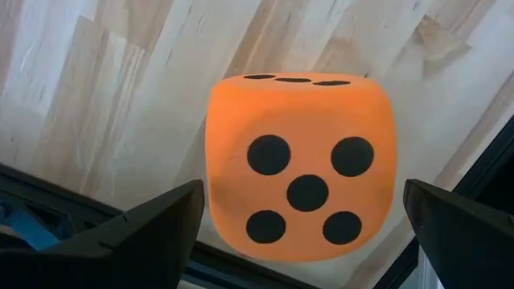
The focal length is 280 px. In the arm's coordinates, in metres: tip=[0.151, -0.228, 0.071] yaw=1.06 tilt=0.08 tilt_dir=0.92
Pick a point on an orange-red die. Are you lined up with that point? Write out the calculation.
Orange-red die: pixel (299, 163)
Spot straight below the gripper: (305, 186)
Gap right in the image ≈ -0.003 m
Gap up in the image ≈ 0.010 m
Image right, in the arm's axes = (cos(yaw), sin(yaw)) = (cos(1.06), sin(1.06)) = (0.489, 0.872)
Image up, in the arm's axes = (-sin(yaw), cos(yaw)) = (-0.872, 0.489)
Move = gap right · image right + gap up · image up = -0.003 · (0.489, 0.872) + 0.010 · (-0.872, 0.489) = (-0.010, 0.002) m
Goal = tip + move = (0.151, -0.228) + (-0.010, 0.002) = (0.141, -0.226) m
Length of the move = √((-0.010)² + 0.002²) = 0.010 m
Lined up (within 0.02 m)? 0.010 < 0.02, so yes
